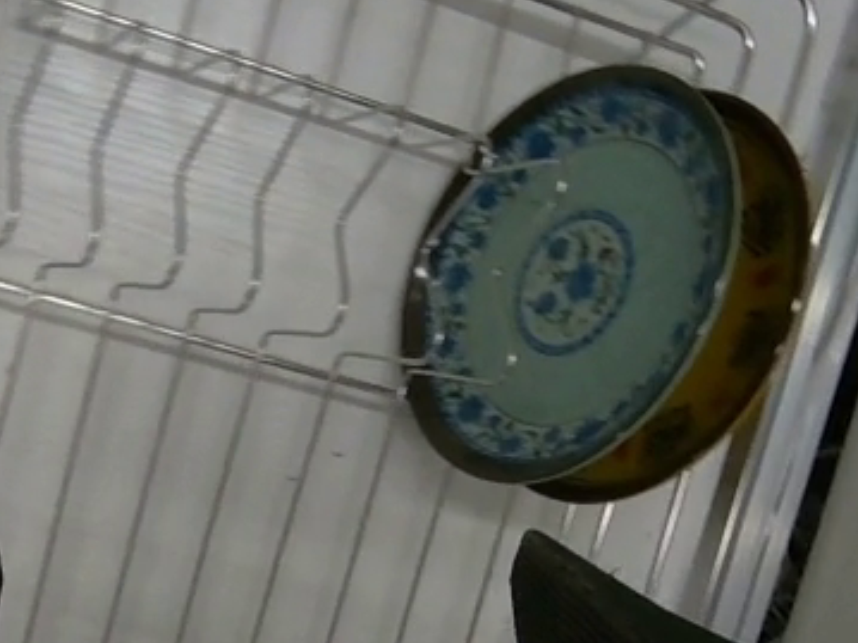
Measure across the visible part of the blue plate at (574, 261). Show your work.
Real span ≈ 14.8 cm
Opposite edges: (470, 472), (668, 77)
Span in the image = sqrt((668 - 470)^2 + (472 - 77)^2) = 442 px
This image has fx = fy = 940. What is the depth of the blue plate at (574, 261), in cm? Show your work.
Depth = focal length * real span / span in the image = 940 * 14.8 / 442 = 31.5 cm
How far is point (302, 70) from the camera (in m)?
0.39
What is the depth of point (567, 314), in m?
0.33
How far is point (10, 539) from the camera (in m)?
0.39
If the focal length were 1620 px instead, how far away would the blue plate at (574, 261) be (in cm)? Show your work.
Depth = focal length * real span / span in the image = 1620 * 14.8 / 442 = 54.2 cm
